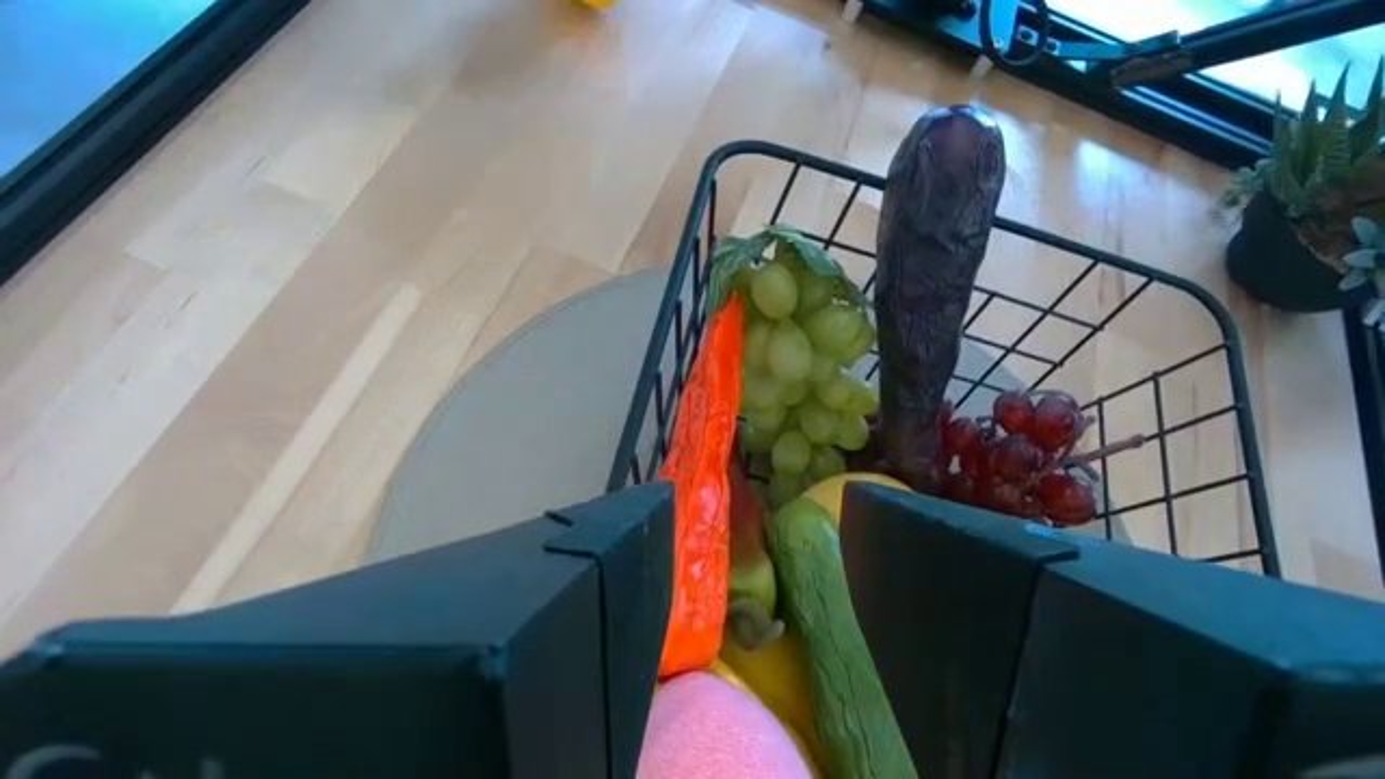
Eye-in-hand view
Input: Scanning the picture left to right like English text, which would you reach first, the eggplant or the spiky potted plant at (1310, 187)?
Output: the eggplant
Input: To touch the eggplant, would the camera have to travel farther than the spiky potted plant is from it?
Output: no
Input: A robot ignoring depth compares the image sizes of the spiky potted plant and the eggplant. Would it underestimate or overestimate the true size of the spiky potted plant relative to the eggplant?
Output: underestimate
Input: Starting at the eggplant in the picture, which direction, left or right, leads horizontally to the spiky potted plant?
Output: right
